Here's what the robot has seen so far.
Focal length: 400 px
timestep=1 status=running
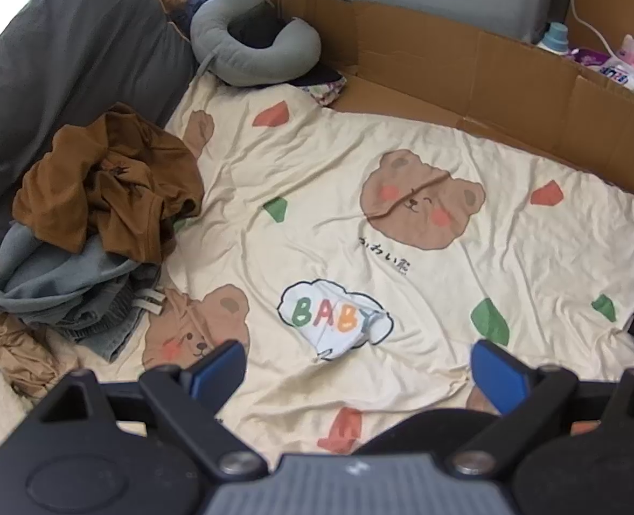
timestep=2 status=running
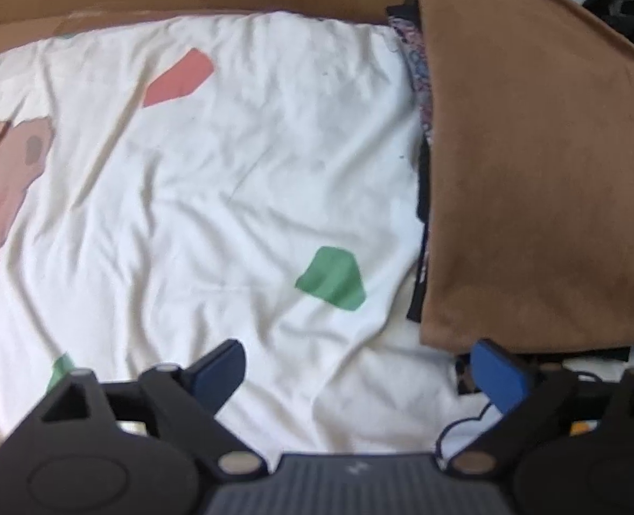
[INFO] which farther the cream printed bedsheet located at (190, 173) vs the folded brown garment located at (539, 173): the cream printed bedsheet
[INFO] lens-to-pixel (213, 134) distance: 334 mm
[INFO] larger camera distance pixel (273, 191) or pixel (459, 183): pixel (273, 191)
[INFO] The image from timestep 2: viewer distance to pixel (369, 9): 394 mm
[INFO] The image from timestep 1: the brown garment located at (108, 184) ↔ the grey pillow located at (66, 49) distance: 300 mm
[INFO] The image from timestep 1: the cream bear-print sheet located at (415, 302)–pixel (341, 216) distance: 210 mm
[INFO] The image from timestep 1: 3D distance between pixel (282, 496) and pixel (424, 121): 876 mm
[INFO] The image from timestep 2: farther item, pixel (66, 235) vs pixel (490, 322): pixel (66, 235)
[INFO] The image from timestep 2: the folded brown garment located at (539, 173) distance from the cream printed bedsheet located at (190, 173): 275 mm
